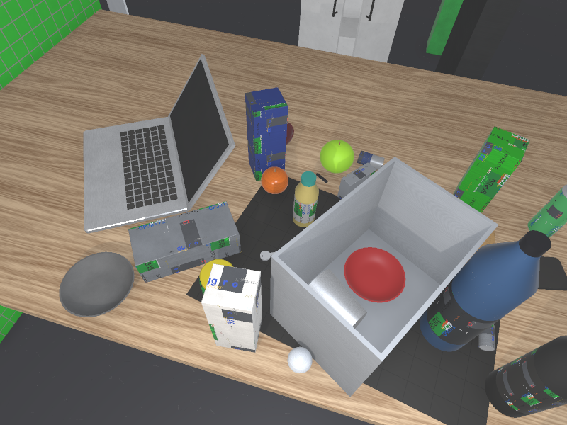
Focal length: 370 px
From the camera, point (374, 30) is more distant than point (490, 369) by 1278 millimeters.
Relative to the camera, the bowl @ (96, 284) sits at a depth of 734 millimeters.
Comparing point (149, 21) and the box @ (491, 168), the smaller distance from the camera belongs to the box @ (491, 168).
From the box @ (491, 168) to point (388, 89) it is 489 millimeters.
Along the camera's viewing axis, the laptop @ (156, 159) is 927 millimeters out.
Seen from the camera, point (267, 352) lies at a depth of 673 millimeters.
